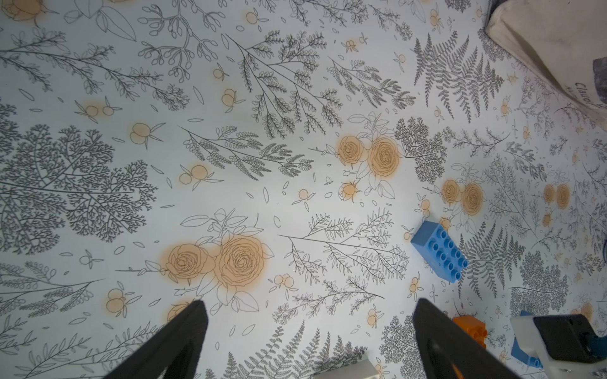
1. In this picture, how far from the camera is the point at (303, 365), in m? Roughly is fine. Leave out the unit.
0.20
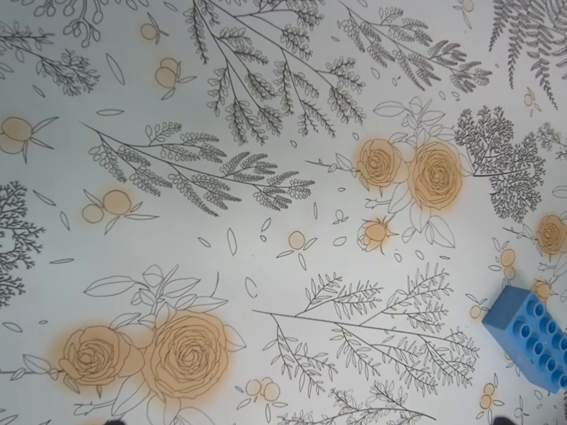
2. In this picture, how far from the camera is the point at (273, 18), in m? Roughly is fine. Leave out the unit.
0.19
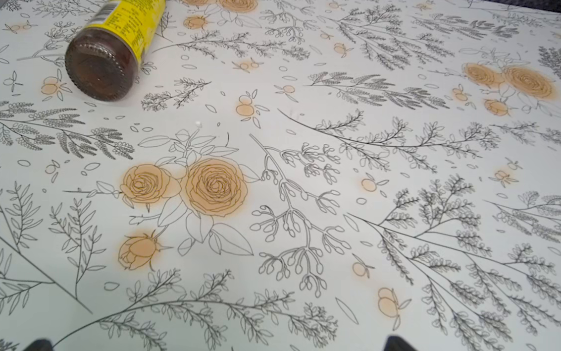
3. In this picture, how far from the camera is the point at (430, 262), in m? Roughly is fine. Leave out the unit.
0.20
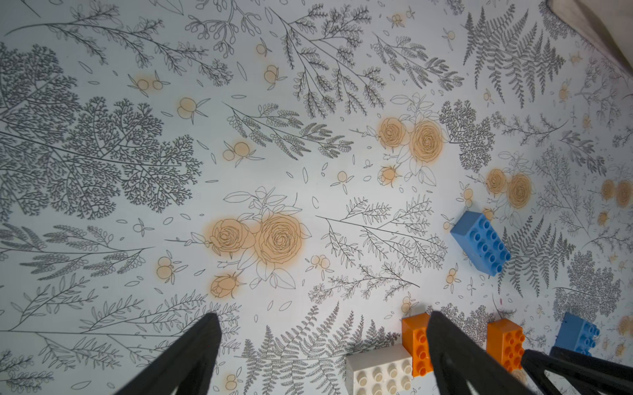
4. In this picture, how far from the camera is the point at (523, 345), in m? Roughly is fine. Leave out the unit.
0.29
